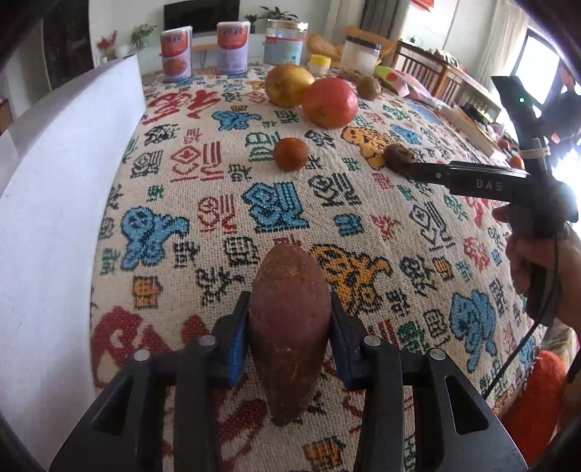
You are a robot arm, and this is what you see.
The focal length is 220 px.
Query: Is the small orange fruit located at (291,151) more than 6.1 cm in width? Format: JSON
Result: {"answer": false}
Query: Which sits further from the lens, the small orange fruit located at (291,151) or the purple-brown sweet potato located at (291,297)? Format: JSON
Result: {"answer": "small orange fruit"}
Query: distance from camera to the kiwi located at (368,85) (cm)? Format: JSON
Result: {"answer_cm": 32.3}
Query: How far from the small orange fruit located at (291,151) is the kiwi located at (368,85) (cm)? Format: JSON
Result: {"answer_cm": 29.4}
